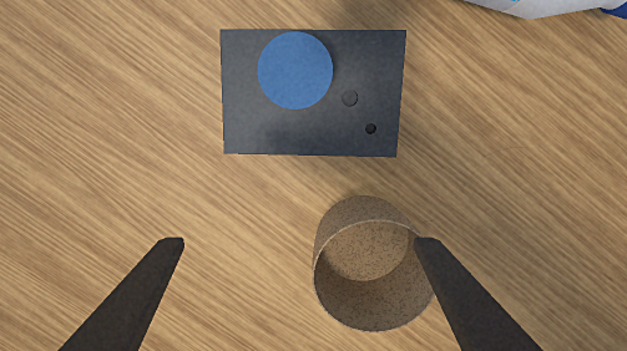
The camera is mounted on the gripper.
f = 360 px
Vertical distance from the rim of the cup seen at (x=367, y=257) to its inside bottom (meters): 0.054 meters
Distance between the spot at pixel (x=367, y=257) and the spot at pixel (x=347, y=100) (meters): 0.125 meters
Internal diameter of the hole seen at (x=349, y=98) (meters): 0.010 meters
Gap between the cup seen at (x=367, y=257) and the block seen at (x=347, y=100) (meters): 0.033 meters
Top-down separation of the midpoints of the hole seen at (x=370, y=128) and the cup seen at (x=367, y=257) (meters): 0.090 meters
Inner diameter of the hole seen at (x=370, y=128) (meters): 0.007 meters
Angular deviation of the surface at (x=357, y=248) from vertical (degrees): 90 deg
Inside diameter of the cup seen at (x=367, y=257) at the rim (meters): 0.076 meters
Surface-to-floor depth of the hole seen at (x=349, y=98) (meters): 0.005 meters
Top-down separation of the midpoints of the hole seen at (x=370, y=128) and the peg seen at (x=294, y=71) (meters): 0.058 meters
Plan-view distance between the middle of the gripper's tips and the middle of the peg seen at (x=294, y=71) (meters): 0.049 meters
